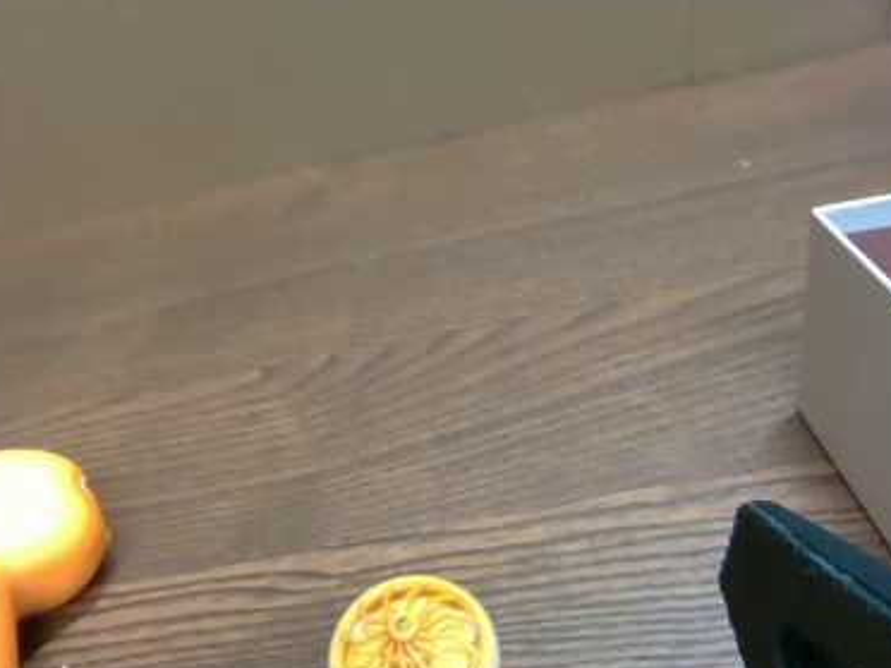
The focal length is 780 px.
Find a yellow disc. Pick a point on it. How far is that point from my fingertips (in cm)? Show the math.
Where the fingertips would meet: at (344, 526), depth ≈ 9.5 cm
Yellow disc: at (415, 628), depth ≈ 23.8 cm
Forward = object depth − fingertip depth = 23.8 − 9.5 = 14.3 cm
Right of the fingertips ≈ 2.0 cm
Down from the fingertips ≈ 8.2 cm
Straight-line distance = √(forward² + right² + down²) = √(14.3² + 2.0² + 8.2²) = 16.6 cm
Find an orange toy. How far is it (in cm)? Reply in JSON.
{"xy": [39, 535], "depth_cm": 28.2}
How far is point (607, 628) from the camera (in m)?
0.25
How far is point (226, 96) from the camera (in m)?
0.58
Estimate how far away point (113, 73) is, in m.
0.57
